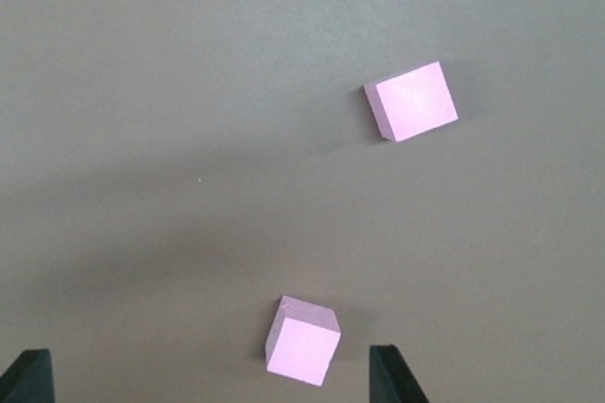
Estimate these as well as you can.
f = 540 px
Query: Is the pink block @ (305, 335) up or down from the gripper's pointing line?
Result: down
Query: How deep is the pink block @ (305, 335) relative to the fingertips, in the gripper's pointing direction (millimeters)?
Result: 359
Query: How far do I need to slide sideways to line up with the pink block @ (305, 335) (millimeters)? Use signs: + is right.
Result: +72
